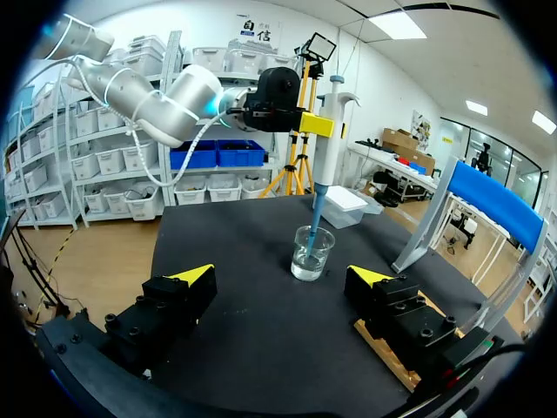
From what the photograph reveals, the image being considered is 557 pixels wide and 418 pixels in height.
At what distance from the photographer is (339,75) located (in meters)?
2.067

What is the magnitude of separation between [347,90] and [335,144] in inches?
107.64

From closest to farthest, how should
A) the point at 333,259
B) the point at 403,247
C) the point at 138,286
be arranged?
the point at 333,259, the point at 403,247, the point at 138,286

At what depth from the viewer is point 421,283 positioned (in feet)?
0.965

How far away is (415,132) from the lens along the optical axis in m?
3.299

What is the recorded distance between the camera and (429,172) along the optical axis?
2.661m

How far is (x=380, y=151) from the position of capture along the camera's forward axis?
1944 mm

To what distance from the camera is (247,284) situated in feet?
0.934

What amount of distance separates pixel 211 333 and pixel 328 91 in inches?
105.94

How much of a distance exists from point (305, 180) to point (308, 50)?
1.740 metres

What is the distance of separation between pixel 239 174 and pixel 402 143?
2.910 metres

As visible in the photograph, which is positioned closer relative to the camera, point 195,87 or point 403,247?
point 195,87

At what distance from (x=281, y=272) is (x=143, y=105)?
0.421 meters

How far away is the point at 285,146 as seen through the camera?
218.4cm

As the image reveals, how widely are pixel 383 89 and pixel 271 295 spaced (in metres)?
3.576

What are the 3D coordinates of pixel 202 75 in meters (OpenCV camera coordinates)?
(-0.155, -0.248, 0.267)

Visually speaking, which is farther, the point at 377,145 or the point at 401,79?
the point at 401,79

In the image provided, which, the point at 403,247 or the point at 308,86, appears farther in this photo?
the point at 308,86

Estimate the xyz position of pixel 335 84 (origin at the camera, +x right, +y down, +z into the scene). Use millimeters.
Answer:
(65, -147, 185)

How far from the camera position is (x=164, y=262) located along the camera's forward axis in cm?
28.5

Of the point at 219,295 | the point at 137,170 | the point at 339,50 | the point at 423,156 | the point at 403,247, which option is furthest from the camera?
the point at 423,156

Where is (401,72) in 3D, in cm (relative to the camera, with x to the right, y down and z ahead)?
(241.2, -264.3, 239.7)

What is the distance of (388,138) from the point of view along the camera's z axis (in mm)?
2723
